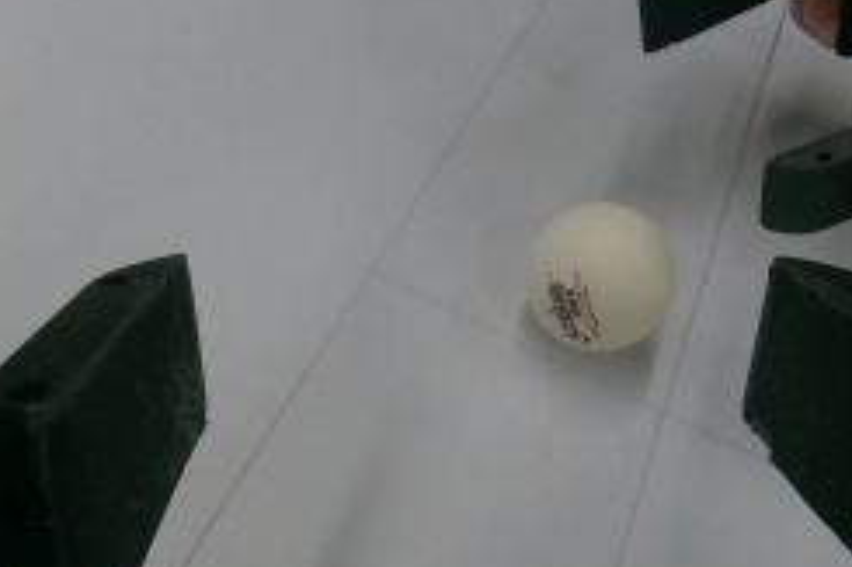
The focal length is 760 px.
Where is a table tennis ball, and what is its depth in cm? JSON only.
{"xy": [603, 273], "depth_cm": 18.9}
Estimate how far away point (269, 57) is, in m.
0.261
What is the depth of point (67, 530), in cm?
7.5
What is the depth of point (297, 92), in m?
0.254
